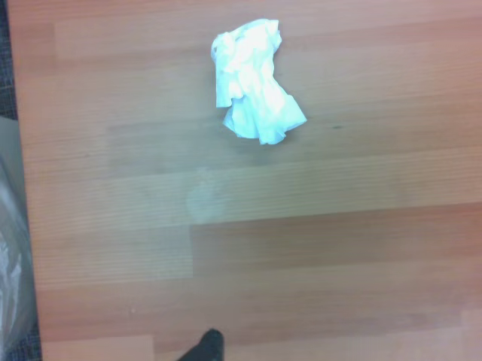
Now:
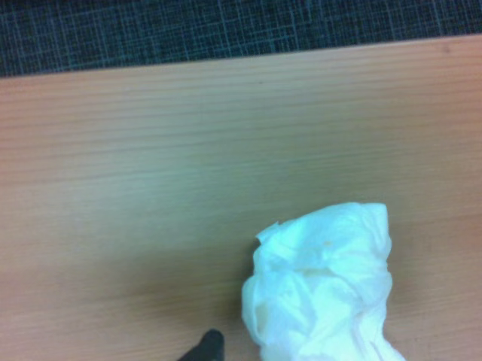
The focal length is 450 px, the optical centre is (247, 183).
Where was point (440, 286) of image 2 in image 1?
[291, 72]
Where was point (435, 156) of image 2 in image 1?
[293, 17]
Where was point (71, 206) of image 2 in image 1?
[140, 34]
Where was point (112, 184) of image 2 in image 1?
[156, 26]
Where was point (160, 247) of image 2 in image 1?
[175, 51]
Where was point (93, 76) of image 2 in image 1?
out of view
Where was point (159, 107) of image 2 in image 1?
out of view
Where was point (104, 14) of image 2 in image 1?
out of view
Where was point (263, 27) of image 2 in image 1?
out of view
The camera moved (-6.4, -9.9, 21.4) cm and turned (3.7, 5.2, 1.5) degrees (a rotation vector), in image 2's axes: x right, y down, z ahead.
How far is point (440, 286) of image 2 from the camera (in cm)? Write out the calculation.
In image 1: (291, 72)
Lens distortion: small
With the camera's turn undone = (291, 72) rotated by (-3.7, -5.2, -1.5) degrees = (247, 102)
Parallax in x = 247 − 440 = -193 px
Pixels from centre = 247 − 247 = 0 px
Depth = (focal length × move right − pixels from centre × move ahead) ÷ parallax = (450 × (-6.4) − 0 × 21.4) ÷ (-193) = (-2880 − 0) ÷ (-193) = -2880 ÷ (-193) = 14.9 cm
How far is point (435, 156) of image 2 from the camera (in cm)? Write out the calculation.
In image 1: (293, 17)
Lens distortion: small
With the camera's turn undone = (293, 17) rotated by (-3.7, -5.2, -1.5) degrees = (248, 49)
Parallax in x = 248 − 435 = -187 px
Pixels from centre = 248 − 247 = 1 px
Depth = (focal length × move right − pixels from centre × move ahead) ÷ parallax = (450 × (-6.4) − 1 × 21.4) ÷ (-187) = (-2880 − 21.4) ÷ (-187) = -2901.4 ÷ (-187) = 15.5 cm
